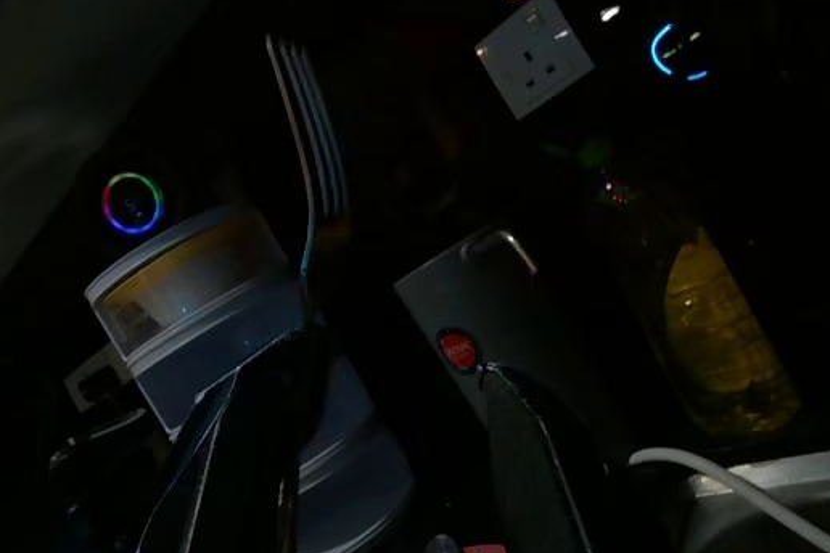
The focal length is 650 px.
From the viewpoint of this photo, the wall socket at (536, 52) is 574 mm away.
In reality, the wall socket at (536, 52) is 79 mm wide.
